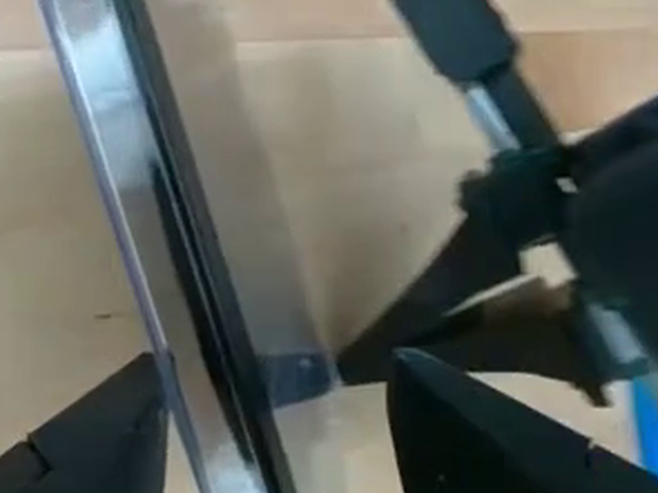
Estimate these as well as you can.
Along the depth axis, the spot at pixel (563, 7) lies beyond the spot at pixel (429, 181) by 3 inches.
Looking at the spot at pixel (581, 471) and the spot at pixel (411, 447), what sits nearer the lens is the spot at pixel (581, 471).
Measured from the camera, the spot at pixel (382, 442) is 11 inches away.
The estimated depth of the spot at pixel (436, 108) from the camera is 12 inches.
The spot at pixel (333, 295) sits 10 inches from the camera.
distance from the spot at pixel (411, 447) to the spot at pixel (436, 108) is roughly 9 inches
